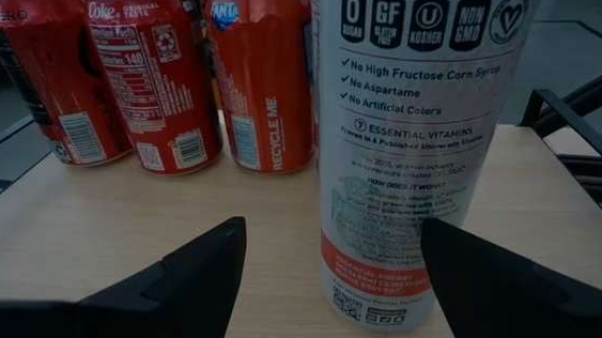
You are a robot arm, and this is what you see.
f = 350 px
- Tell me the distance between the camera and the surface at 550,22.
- 395.8 centimetres.
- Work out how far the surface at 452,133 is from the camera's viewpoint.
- 9.0 centimetres.
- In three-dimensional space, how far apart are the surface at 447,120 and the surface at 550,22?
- 508.4 centimetres.
